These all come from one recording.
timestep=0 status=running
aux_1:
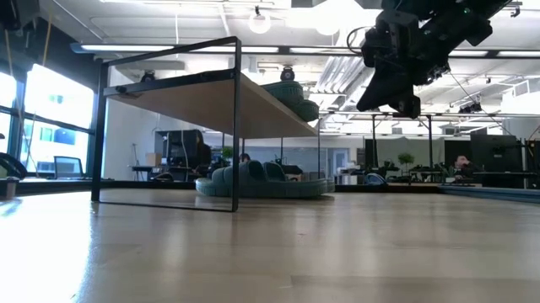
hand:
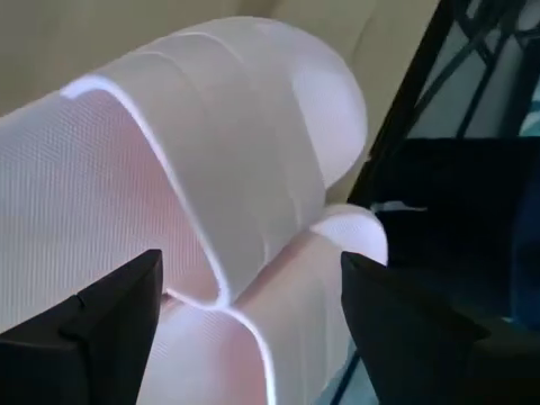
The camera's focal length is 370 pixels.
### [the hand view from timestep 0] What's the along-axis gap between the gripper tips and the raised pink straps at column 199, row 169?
14 millimetres

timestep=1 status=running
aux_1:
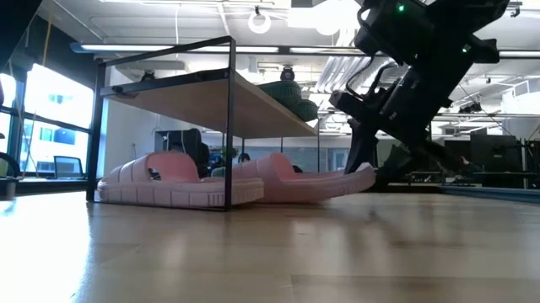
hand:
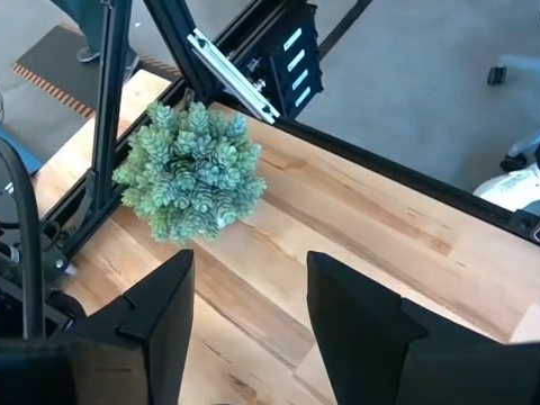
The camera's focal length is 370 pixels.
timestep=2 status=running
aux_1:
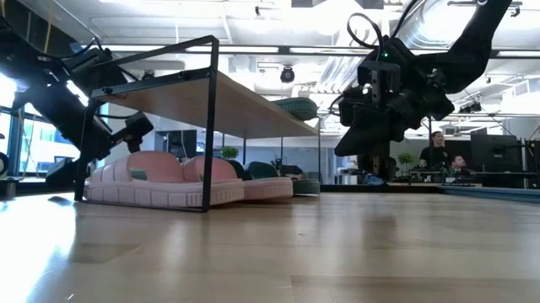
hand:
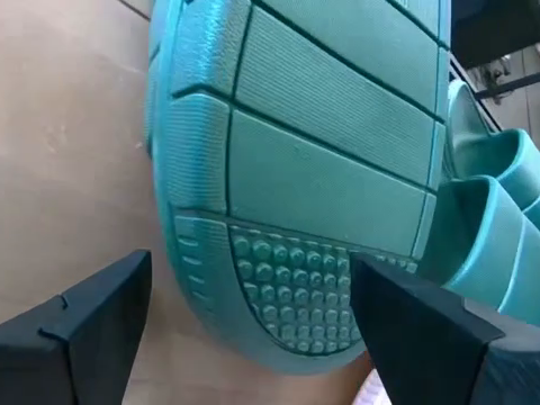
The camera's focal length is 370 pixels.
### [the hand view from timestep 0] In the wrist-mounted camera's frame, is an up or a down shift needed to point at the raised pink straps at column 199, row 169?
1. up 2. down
1

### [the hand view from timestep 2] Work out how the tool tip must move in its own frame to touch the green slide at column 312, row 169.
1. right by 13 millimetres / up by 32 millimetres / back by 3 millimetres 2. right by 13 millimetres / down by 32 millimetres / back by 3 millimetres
1

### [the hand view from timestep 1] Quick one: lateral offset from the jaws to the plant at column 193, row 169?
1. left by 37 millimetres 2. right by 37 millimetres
1

